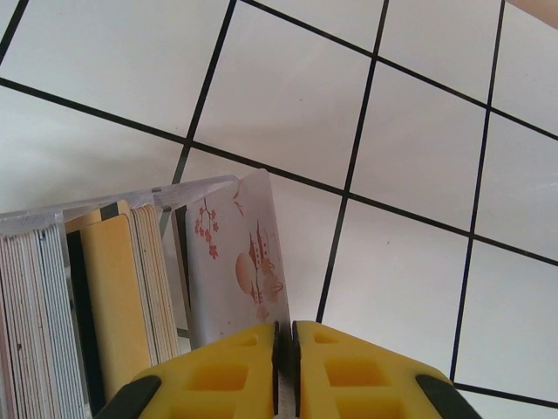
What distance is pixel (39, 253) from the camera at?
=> 11.9 cm
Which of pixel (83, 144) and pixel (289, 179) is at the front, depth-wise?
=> pixel (83, 144)
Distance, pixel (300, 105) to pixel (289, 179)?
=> 4.8 cm
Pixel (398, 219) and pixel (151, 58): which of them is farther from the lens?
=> pixel (398, 219)
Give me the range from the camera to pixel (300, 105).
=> 21.5 cm
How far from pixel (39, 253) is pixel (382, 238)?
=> 18.1 cm
